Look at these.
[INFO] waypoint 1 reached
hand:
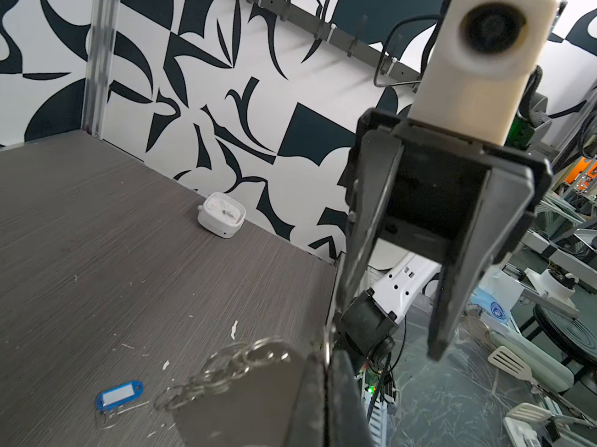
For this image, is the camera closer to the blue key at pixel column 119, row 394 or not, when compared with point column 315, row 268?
yep
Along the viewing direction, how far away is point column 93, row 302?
The distance between the camera and point column 93, row 302 comes out to 48.6 centimeters.
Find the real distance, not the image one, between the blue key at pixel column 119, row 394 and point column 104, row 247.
The blue key at pixel column 119, row 394 and point column 104, row 247 are 24.8 centimeters apart.
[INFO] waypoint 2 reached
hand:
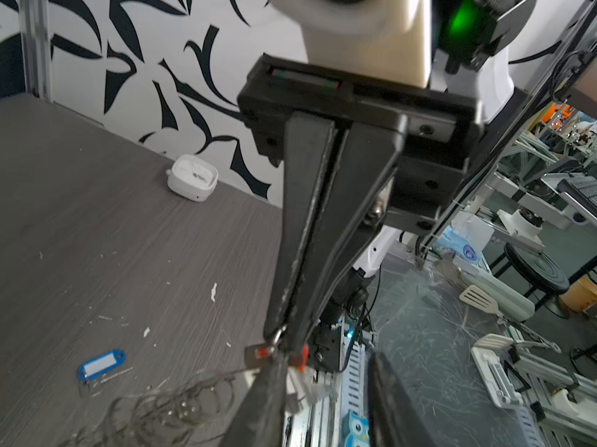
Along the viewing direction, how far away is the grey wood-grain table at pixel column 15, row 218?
The distance between the lens and the grey wood-grain table at pixel column 15, row 218 is 51.3 centimeters.
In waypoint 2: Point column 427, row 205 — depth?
From where the picture was taken, point column 427, row 205 is about 15.0 centimeters away.
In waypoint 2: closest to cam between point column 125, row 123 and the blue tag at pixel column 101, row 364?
When point column 125, row 123 and the blue tag at pixel column 101, row 364 are compared by distance to the camera, the closer is the blue tag at pixel column 101, row 364.
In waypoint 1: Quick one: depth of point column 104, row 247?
Point column 104, row 247 sits 56.5 centimeters from the camera.
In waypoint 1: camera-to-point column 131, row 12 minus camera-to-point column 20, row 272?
The depth offset of point column 131, row 12 relative to point column 20, row 272 is 22.5 centimeters.
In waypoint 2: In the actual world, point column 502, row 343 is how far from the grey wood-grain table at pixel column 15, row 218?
distance from point column 502, row 343 to the grey wood-grain table at pixel column 15, row 218 is roughly 93.3 centimeters
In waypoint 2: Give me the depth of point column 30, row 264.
As far as I can tell, point column 30, row 264 is 47.4 centimeters from the camera.
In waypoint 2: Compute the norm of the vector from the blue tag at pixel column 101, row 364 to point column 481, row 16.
The distance separating the blue tag at pixel column 101, row 364 and point column 481, row 16 is roughly 51.7 centimeters.
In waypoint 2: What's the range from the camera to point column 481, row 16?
The camera is separated from point column 481, row 16 by 17.9 centimeters.
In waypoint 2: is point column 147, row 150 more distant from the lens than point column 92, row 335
yep
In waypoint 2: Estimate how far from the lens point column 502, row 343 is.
As far as I can tell, point column 502, row 343 is 66.7 centimeters from the camera.
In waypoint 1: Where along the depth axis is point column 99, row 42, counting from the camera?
The estimated depth of point column 99, row 42 from the camera is 73.1 centimeters.
